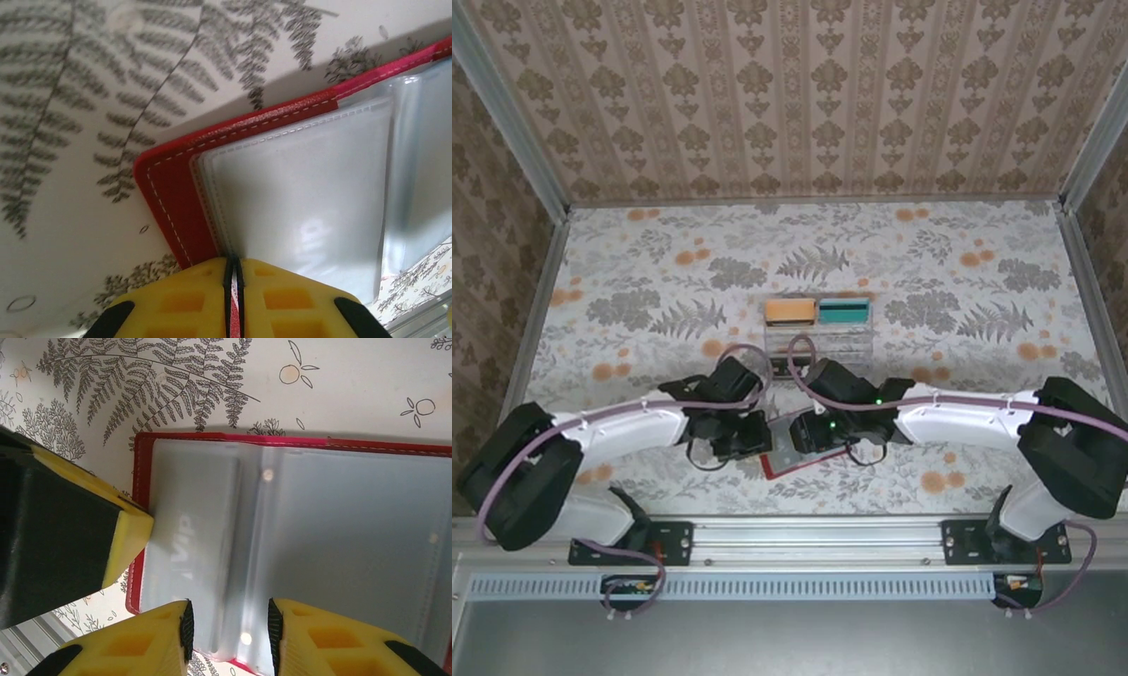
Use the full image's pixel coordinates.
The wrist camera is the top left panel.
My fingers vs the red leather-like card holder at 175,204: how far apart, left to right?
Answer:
Just about 1.6cm left.
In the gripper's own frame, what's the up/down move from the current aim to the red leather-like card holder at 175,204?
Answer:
That's 2.9cm up, gripper frame.
